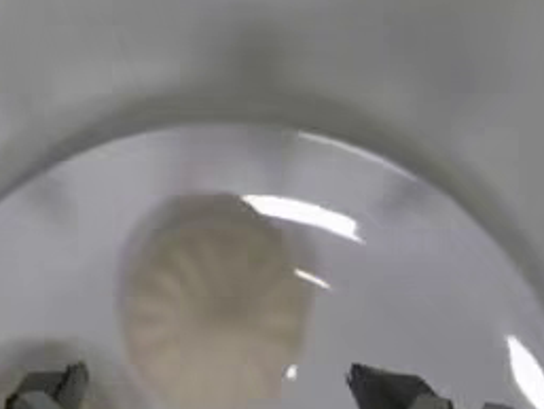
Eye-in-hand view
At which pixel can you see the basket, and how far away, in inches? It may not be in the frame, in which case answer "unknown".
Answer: unknown
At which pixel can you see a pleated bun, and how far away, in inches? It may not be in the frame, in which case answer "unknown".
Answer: (216, 299), 12 in
